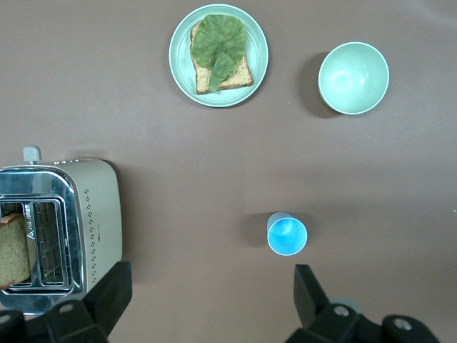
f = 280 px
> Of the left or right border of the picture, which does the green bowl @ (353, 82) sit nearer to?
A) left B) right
B) right
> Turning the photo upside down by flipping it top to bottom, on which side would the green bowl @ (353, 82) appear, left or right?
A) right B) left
A) right
